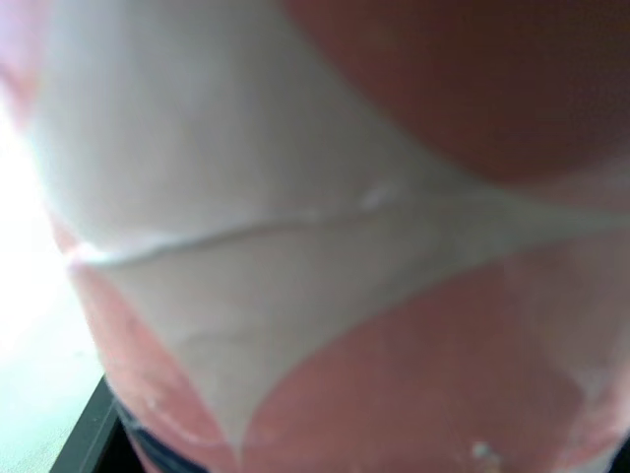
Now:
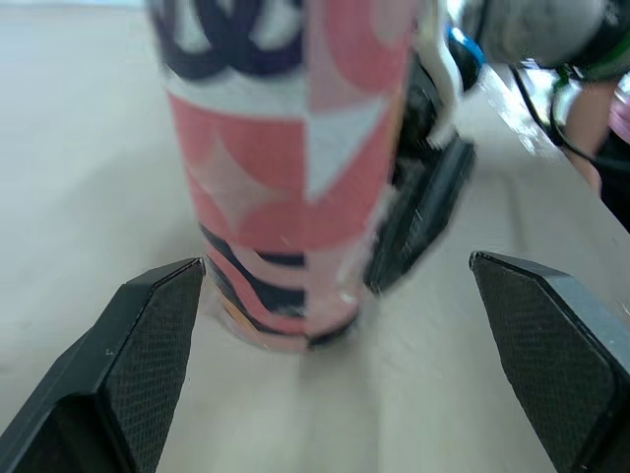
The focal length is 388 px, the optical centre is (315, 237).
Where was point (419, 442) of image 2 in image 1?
out of view
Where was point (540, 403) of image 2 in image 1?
on the gripper
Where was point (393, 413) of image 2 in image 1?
out of view
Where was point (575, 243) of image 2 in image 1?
out of view
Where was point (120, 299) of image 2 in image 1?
on the gripper
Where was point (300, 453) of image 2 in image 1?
out of view
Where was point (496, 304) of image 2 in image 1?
on the gripper
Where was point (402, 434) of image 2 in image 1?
out of view
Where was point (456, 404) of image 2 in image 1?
out of view
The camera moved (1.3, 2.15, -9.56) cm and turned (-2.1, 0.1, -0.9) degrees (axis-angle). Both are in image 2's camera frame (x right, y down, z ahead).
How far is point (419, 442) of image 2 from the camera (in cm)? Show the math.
Same point in image 1: out of view, so can't triangulate
Estimated depth ≈ 11.1 cm
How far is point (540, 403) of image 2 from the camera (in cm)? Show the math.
Same point in image 1: it moves with the camera, so can't triangulate
Estimated depth ≈ 7.1 cm
